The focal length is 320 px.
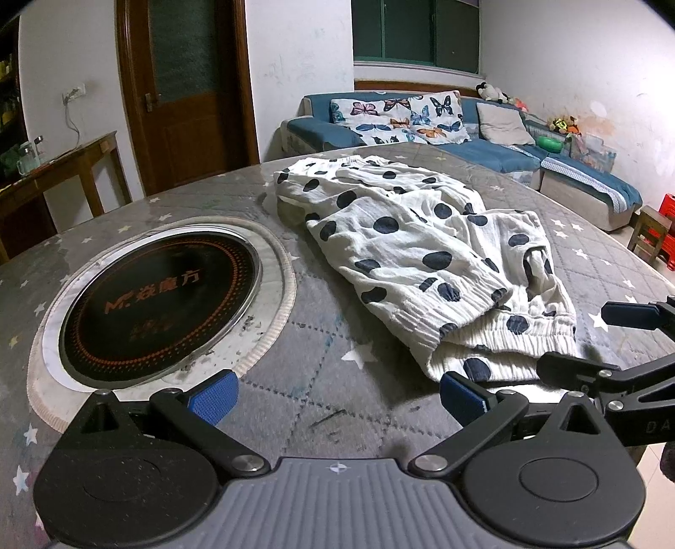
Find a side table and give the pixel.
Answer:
(55,169)

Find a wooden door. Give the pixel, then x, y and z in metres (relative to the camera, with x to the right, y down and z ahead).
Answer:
(186,85), at (-1.115, -1.540, 1.687)

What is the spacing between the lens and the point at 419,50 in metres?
2.517

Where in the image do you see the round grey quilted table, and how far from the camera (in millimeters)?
(295, 346), 211 millimeters

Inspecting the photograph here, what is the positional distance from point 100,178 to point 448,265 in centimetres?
238.1

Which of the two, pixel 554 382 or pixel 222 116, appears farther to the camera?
pixel 222 116

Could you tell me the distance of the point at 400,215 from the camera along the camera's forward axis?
0.859ft

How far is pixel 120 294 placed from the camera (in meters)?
0.276

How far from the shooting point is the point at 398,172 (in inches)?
16.62

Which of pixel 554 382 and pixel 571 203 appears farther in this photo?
pixel 571 203

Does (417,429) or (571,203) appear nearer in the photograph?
(417,429)

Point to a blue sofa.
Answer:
[485,144]

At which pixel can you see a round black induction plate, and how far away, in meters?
(160, 300), 0.264 meters

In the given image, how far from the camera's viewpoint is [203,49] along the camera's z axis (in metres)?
1.571

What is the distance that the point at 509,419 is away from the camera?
0.074 meters

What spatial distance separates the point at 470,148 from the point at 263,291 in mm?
2331

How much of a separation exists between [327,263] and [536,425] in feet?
0.761

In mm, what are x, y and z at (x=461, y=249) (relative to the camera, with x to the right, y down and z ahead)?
(91, -36, 221)

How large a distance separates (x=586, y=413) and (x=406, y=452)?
0.103 m

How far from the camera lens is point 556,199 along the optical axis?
1992mm

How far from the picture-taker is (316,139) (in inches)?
55.96

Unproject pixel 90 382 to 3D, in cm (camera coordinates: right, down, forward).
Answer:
(-20.4, 7.0, 18.9)
